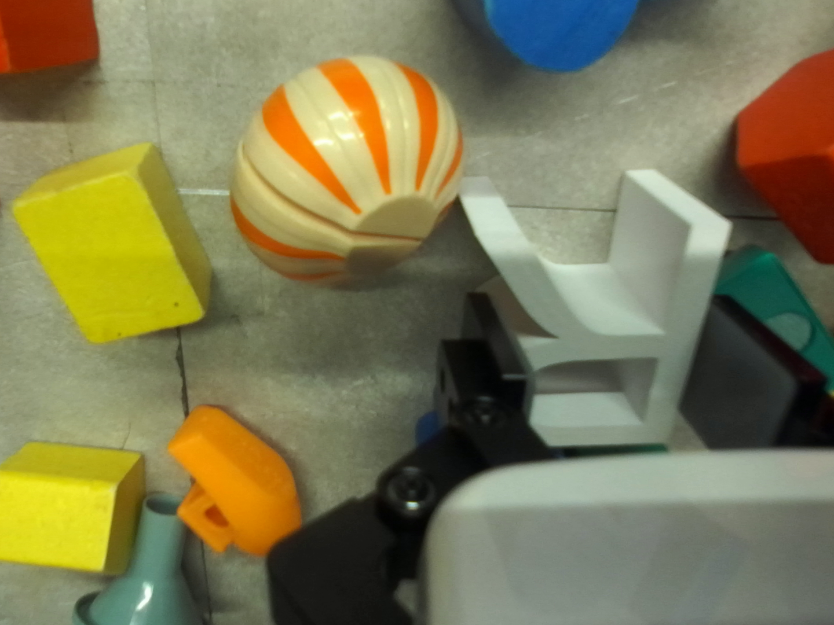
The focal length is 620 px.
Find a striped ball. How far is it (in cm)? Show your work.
Pixel: (349, 169)
Opposite edges: (277, 273), (413, 70)
Span in the image = √((413 − 277)² + (273 − 70)²) = 244 px
Real span ≈ 5.3 cm
Depth = focal length × real span ÷ span in the image = 620 × 5.3 ÷ 244 = 13.5 cm
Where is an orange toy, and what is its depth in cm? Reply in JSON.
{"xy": [240, 481], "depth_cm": 19.8}
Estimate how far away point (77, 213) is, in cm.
14.2
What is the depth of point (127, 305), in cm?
15.4
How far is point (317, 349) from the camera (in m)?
0.202
